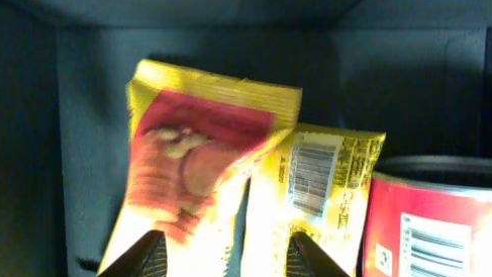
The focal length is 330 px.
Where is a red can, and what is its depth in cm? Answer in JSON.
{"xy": [455, 238], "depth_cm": 9.0}
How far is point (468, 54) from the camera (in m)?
0.148
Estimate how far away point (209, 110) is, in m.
0.115
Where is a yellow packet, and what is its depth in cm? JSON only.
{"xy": [310, 178], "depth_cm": 10.7}
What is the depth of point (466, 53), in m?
0.148
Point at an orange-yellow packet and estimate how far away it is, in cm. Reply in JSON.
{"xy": [212, 120], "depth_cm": 11.3}
